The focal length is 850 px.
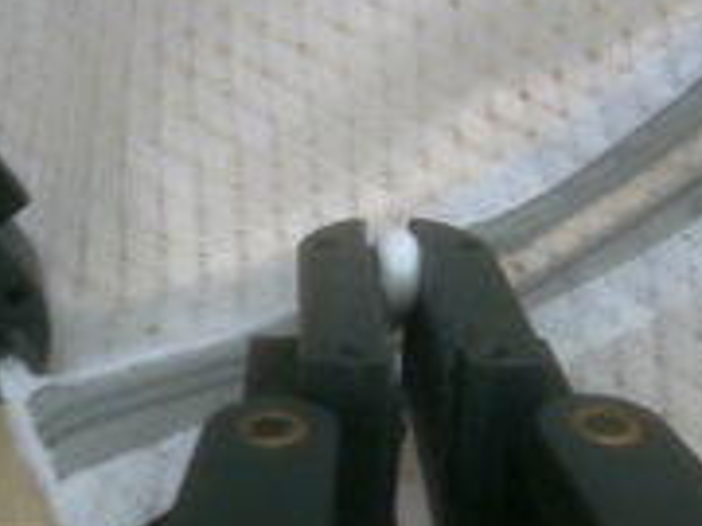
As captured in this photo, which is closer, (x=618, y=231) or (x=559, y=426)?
(x=559, y=426)

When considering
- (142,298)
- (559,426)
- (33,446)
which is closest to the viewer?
(559,426)

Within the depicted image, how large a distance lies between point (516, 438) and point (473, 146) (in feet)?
0.27

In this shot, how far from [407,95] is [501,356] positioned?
84 millimetres

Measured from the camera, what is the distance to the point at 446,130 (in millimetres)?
149

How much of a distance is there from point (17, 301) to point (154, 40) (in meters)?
0.06

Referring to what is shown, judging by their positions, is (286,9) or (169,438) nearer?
(169,438)

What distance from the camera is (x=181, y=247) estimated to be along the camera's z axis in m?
0.14

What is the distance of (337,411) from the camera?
75 mm

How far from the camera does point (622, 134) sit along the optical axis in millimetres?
146

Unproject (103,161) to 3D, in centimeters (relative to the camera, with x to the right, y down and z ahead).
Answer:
(-4.4, -1.8, 14.9)

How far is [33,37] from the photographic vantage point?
0.515 feet

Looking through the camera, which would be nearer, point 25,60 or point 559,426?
point 559,426

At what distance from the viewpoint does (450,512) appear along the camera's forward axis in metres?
0.08

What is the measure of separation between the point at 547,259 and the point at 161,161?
0.07 metres

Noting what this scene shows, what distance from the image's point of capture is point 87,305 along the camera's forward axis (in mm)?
141

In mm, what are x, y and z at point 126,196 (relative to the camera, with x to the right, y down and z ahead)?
(-39, -12, 147)

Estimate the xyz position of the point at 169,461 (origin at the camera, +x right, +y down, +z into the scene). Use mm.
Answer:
(-24, 26, 111)

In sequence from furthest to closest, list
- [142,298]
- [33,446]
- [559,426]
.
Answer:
[142,298], [33,446], [559,426]

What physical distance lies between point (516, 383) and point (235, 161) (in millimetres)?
86

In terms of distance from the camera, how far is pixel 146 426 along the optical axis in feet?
0.36

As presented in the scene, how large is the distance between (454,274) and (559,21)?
0.270ft

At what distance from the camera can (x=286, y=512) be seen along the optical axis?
5.9cm
